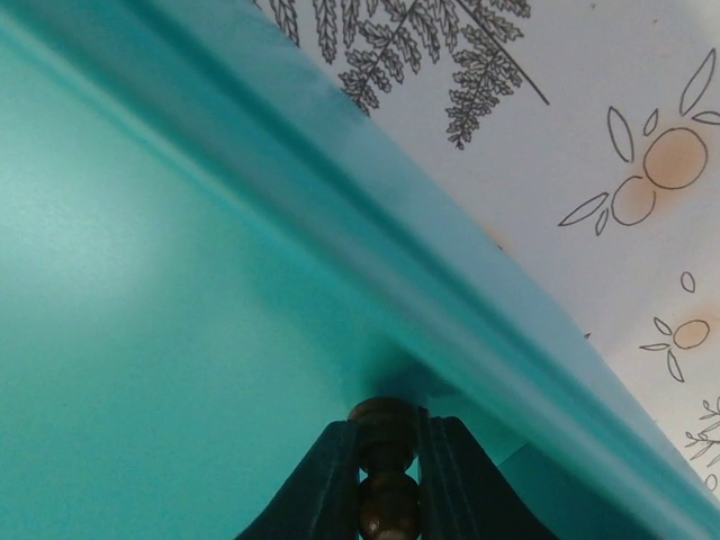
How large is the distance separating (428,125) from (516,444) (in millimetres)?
79

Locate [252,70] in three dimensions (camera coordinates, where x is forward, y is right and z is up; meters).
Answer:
(0.073, -0.016, 0.030)

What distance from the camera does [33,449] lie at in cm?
10.5

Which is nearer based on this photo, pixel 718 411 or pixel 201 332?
pixel 201 332

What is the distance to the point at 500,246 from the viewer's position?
9.1cm

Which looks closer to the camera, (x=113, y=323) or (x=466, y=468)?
(x=466, y=468)

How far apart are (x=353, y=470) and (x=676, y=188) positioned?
0.253ft

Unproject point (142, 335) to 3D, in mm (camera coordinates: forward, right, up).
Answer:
(94, -41, -13)

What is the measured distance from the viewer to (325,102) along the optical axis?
0.249 feet

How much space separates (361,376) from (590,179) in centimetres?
5.9

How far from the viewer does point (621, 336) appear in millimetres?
103

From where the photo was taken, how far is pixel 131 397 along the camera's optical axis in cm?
10.1

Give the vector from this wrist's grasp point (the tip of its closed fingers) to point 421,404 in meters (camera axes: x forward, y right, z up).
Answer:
(0.012, 0.006, 0.005)

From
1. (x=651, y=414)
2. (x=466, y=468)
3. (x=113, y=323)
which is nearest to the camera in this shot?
(x=466, y=468)

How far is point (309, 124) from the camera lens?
76 millimetres

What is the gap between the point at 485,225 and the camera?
0.088m

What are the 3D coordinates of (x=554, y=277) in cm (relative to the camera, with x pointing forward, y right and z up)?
(9.4, 3.9, -0.1)

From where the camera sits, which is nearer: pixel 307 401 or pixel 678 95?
pixel 678 95

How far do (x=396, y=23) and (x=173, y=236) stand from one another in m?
0.051

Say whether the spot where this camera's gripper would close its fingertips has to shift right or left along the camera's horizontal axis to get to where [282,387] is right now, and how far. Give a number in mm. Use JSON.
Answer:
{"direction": "left", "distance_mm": 24}

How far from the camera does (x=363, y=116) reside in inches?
3.08

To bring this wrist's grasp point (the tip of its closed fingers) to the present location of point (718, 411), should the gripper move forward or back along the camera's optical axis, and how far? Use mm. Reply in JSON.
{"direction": "forward", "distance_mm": 21}

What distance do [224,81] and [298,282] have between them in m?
0.036

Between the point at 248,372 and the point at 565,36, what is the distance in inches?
3.31

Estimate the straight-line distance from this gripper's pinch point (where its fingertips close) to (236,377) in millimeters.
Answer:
35

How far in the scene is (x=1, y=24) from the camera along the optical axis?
67 mm

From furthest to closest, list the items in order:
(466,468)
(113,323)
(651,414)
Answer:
(651,414)
(113,323)
(466,468)
